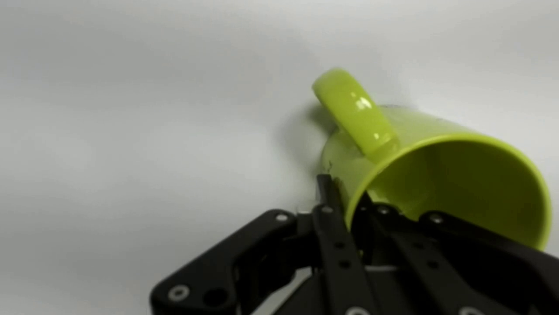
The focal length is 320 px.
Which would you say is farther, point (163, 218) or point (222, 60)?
point (163, 218)

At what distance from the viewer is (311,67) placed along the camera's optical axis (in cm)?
20.6

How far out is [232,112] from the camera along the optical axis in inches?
8.31

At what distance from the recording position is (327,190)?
0.486 ft

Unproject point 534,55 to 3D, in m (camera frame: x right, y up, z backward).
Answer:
(0.171, 0.070, -0.217)

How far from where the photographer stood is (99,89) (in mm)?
199

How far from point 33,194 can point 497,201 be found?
279 millimetres

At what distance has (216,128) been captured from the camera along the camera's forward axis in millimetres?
213

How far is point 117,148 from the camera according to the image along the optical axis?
212 mm

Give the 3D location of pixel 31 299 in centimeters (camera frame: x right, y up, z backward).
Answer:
(-18.9, -10.6, -24.3)

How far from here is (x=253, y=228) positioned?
0.374 ft

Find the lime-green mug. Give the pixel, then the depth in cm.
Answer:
(454,188), 18.6 cm

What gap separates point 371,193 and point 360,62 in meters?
0.087

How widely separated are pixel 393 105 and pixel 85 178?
212mm

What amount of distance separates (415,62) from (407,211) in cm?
9.9

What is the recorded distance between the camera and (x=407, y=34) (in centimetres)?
20.5

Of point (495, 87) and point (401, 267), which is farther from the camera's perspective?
point (495, 87)

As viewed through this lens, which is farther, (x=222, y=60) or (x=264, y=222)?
(x=222, y=60)
